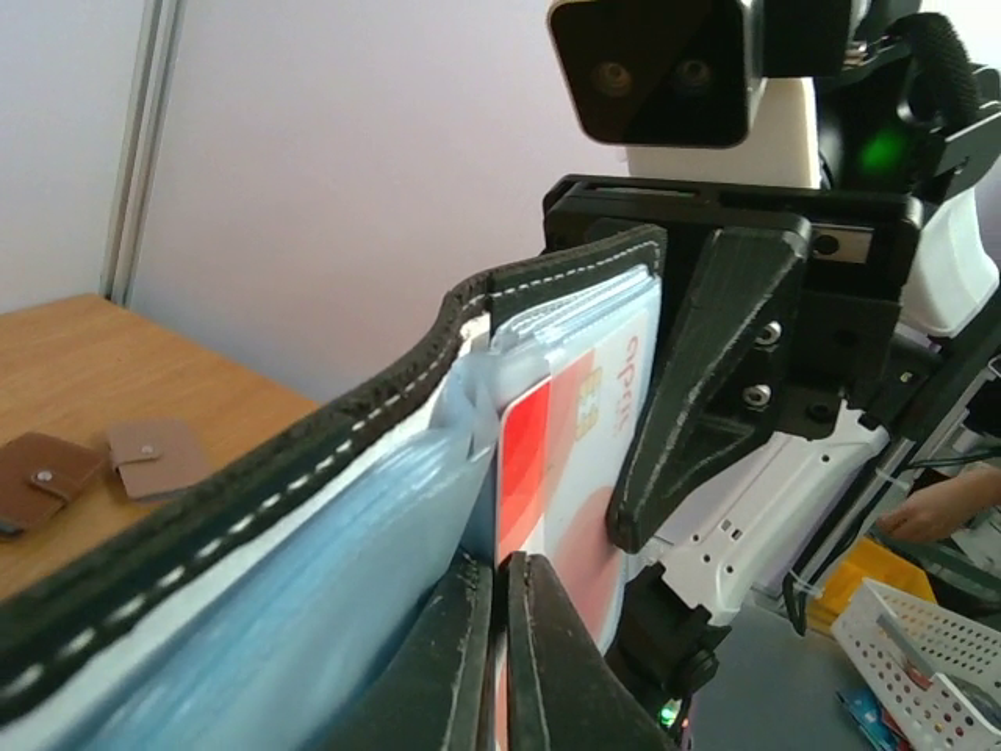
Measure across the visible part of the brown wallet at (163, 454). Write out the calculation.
Physical size ≈ 7.7 cm
Edge pixels: (115, 467), (199, 445)
Size in the image = √((199 - 115)² + (467 - 445)²) = 87 px
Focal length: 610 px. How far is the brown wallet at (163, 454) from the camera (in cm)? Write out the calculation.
Distance from the camera = focal length × physical size / size in the image = 610 × 7.7 / 87 = 54.0 cm
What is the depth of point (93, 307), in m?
0.791
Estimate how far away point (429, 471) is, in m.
0.070
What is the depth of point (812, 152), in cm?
15.8
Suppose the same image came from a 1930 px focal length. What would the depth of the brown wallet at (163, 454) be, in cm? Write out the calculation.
Distance from the camera = focal length × physical size / size in the image = 1930 × 7.7 / 87 = 170.8 cm
